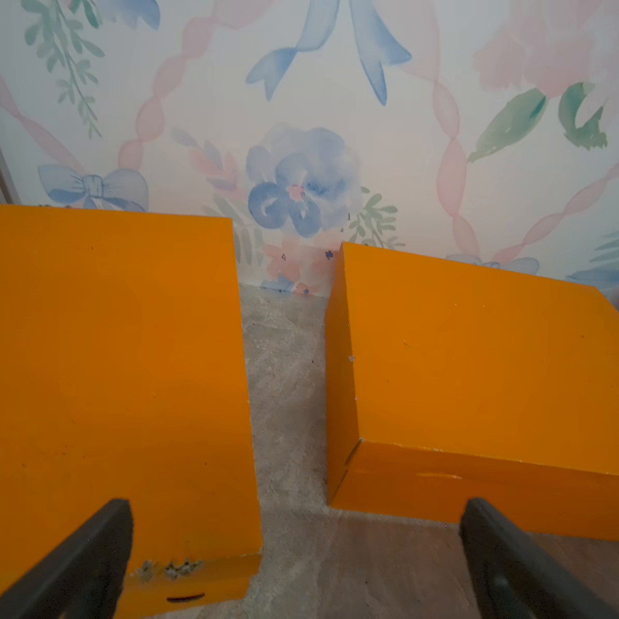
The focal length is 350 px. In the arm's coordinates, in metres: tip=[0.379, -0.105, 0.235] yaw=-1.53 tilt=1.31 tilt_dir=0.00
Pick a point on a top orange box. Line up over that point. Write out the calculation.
Top orange box: pixel (500, 392)
Going straight down, the gripper lands at: (260, 605)
Offset right in the image ≈ 0.189 m
Offset up in the image ≈ 0.139 m
Image right, in the arm's axes = (cos(yaw), sin(yaw)) = (cos(-1.53), sin(-1.53)) = (0.041, -0.999)
Image up, in the arm's axes = (-sin(yaw), cos(yaw)) = (0.999, 0.041)
Move = offset right × image right + offset up × image up = 0.189 × (0.041, -0.999) + 0.139 × (0.999, 0.041) = (0.147, -0.183) m
New position = tip + move = (0.379, -0.105) + (0.147, -0.183) = (0.526, -0.288) m
Distance to move = √(0.147² + (-0.183)²) = 0.235 m
Lined up to begin with (within 0.02 m)? 0.235 ≥ 0.02, so no
